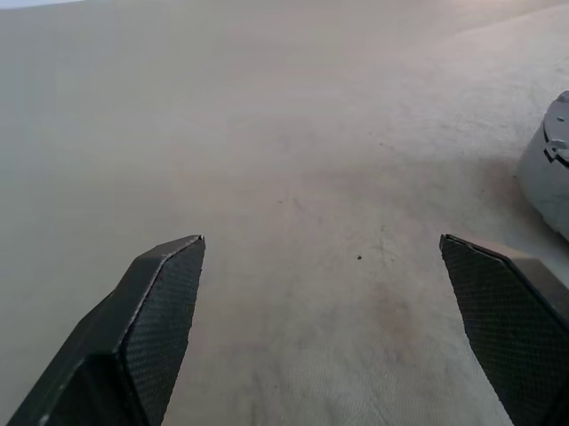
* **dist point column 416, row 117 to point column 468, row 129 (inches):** 1
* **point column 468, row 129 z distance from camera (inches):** 7
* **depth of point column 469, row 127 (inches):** 7
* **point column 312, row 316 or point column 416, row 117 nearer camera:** point column 312, row 316
